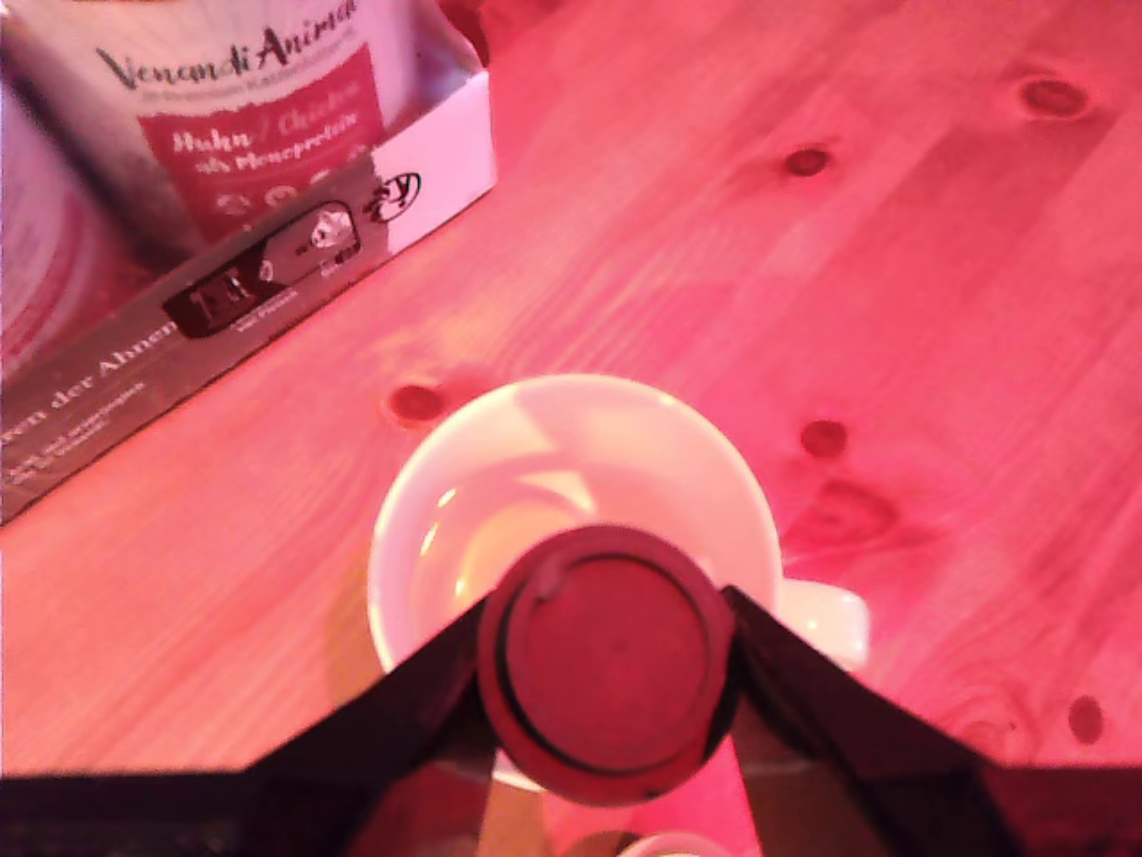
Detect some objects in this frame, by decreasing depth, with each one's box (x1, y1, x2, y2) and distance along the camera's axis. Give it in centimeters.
cardboard tray: [0, 30, 496, 525], 20.6 cm
white mug: [368, 375, 869, 671], 19.5 cm
white round container: [7, 0, 416, 252], 17.8 cm

